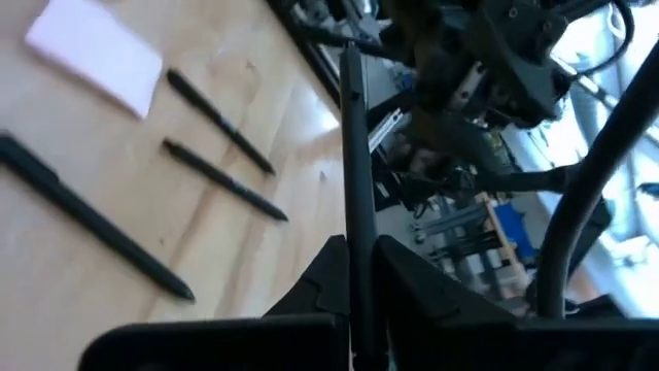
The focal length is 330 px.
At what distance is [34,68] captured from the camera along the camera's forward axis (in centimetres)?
19.0

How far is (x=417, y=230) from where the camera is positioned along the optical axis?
4.204 metres

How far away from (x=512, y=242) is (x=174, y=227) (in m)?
3.871

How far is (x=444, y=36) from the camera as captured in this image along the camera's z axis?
0.231 m

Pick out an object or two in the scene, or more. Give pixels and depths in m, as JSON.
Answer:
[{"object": "pen", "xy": [350, 154], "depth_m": 0.110}]

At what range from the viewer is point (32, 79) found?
0.187 meters

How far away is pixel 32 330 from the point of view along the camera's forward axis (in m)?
0.144

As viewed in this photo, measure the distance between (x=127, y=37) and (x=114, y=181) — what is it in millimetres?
127

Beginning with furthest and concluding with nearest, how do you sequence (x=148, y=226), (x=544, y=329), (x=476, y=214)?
(x=476, y=214)
(x=148, y=226)
(x=544, y=329)

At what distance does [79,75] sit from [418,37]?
0.796 ft

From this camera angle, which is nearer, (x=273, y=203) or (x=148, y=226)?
(x=148, y=226)

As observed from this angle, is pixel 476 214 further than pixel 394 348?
Yes

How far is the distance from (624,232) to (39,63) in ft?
19.550

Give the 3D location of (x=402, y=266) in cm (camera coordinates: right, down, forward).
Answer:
(1.7, 1.9, 8.0)

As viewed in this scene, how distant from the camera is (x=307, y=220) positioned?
394mm

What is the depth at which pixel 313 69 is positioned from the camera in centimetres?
64.6

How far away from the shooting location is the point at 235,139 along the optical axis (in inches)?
12.89

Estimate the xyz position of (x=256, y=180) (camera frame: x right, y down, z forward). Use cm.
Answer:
(-7.6, -0.8, 33.7)
